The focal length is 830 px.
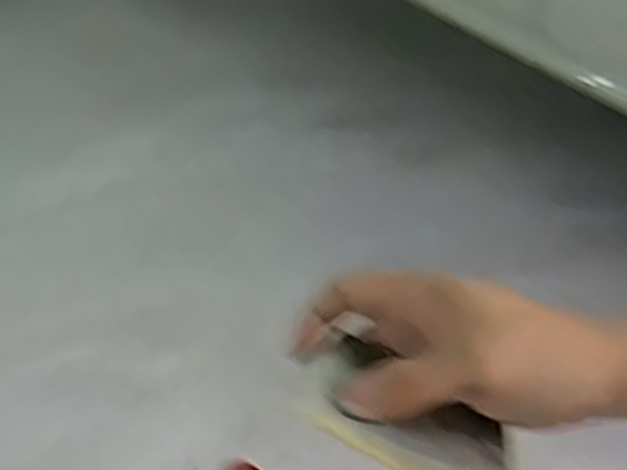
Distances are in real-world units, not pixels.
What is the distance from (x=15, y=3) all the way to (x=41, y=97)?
0.881 ft

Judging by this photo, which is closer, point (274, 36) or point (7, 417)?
point (7, 417)

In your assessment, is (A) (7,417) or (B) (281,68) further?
(B) (281,68)

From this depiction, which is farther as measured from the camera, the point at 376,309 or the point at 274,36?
the point at 274,36

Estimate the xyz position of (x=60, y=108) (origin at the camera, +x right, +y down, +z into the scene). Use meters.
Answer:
(-0.637, -0.319, 2.039)

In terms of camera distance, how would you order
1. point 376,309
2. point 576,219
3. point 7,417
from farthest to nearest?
point 576,219 → point 7,417 → point 376,309

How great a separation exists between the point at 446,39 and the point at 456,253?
0.50m

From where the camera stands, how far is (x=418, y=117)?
1902mm

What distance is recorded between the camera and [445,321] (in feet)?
1.21

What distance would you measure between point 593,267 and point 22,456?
1.26 m

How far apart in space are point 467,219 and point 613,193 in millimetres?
315

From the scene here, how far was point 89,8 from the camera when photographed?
6.697 feet

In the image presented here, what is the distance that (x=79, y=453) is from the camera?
162.1cm

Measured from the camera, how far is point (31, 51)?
2.05m

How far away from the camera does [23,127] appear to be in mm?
2030

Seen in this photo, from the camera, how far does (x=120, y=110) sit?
2027 millimetres

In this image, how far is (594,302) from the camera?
6.192 feet

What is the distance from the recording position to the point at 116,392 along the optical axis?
1.64 m

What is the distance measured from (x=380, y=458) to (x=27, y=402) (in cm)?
143.8

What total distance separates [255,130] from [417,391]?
1688 millimetres

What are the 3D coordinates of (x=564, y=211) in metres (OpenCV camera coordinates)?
(0.537, -0.052, 1.858)

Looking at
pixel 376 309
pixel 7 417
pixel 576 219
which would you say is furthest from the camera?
pixel 576 219

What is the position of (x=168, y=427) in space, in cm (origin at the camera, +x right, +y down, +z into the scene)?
(-28.5, 37.5, 161.9)
